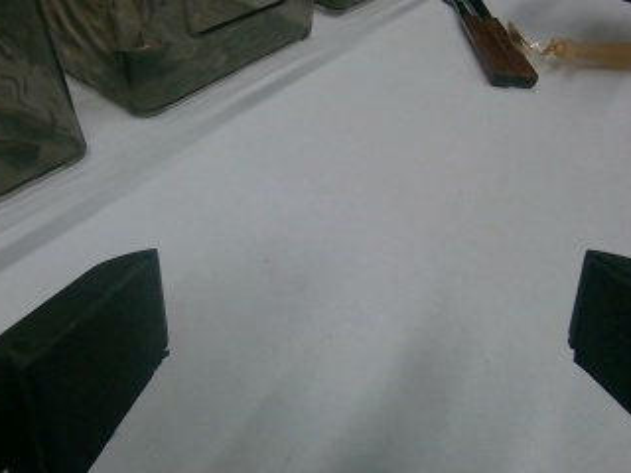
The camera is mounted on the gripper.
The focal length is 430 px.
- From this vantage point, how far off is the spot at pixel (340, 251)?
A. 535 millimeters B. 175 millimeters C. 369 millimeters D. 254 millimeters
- B
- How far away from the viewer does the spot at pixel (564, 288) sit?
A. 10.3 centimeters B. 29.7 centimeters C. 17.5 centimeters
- C
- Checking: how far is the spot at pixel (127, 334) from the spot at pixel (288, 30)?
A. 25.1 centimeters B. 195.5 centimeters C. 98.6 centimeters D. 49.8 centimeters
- A
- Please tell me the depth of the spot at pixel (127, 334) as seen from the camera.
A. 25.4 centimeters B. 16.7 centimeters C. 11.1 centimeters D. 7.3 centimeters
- D
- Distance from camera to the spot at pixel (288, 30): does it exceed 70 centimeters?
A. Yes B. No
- B
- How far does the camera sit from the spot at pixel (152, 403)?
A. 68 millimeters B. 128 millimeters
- B
